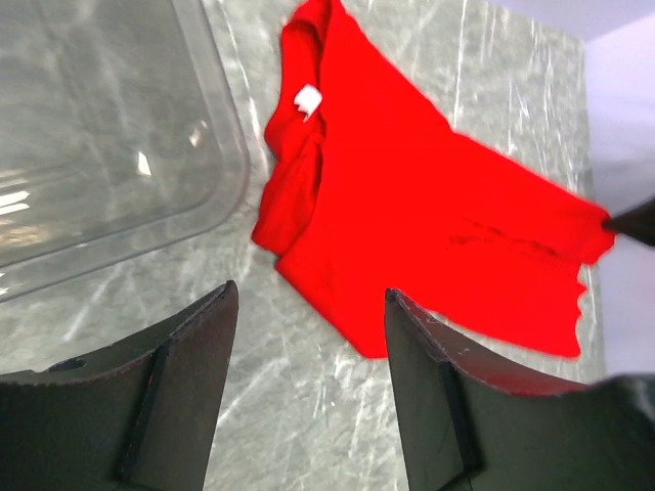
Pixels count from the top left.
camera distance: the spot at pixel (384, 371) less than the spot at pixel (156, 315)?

no

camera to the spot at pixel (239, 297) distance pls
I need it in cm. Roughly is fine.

around 33 cm

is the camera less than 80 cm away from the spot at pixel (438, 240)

yes

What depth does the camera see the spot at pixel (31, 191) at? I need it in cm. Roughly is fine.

around 25 cm

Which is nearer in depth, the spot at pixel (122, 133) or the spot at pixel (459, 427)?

the spot at pixel (459, 427)

